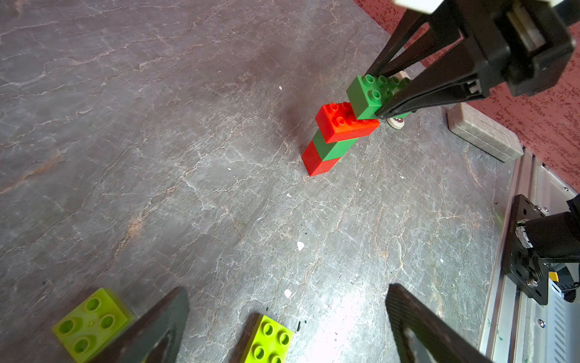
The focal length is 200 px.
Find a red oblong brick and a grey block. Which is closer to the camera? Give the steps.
Red oblong brick: pixel (343, 124), depth ≈ 19.9 cm
Grey block: pixel (482, 135), depth ≈ 43.5 cm
Compare the depths: 19.9 < 43.5
Closer to the camera: red oblong brick
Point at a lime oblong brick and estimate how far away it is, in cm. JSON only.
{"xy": [269, 341], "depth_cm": 17.3}
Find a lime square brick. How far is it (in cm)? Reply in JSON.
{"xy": [91, 321], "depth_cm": 14.4}
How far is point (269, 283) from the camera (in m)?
0.210
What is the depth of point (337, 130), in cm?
19.8
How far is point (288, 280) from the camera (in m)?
0.217
